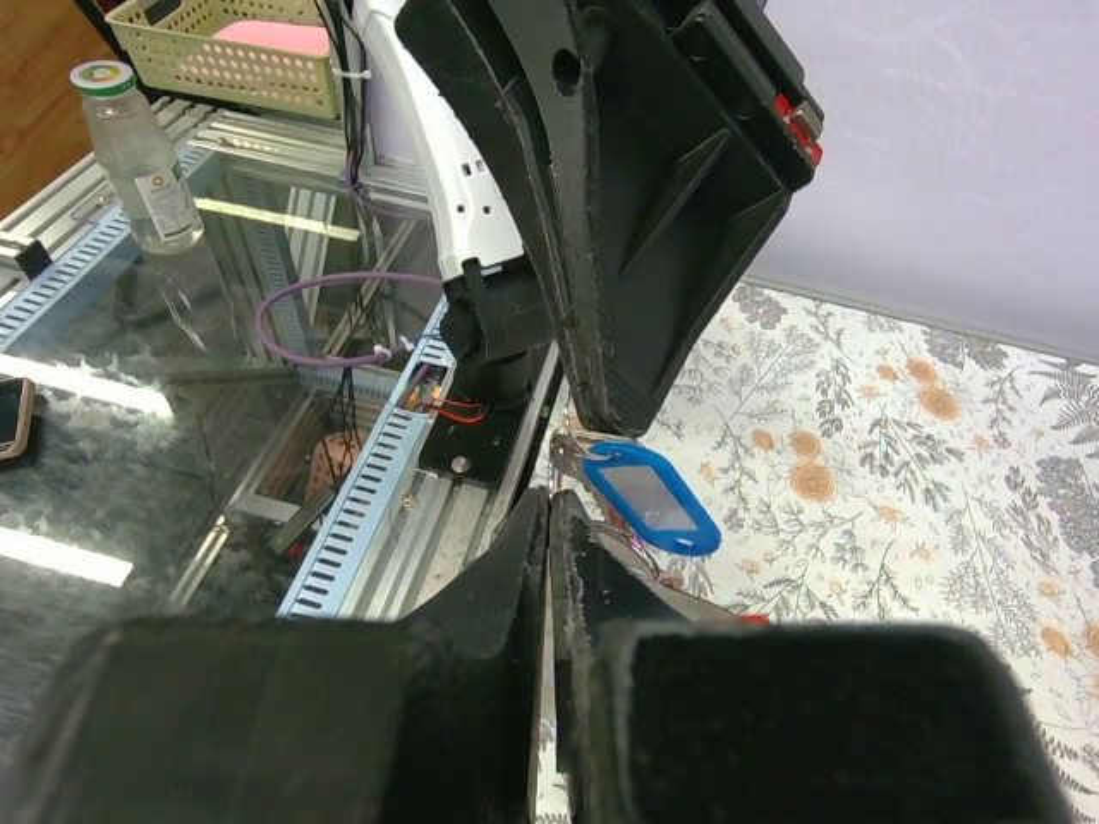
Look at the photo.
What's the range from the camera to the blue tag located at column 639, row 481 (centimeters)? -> 16.1 cm.
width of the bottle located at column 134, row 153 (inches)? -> 2.4 in.
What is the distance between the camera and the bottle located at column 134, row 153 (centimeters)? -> 58.8 cm.
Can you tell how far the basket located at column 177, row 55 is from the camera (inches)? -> 32.6 in.
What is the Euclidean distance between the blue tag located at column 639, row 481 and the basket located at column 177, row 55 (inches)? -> 37.5 in.
